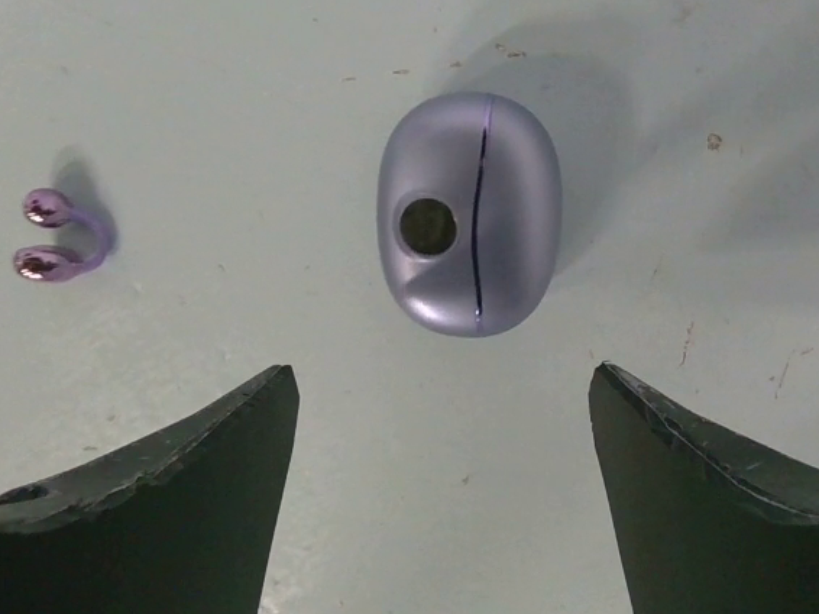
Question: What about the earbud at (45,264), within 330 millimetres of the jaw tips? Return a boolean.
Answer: True

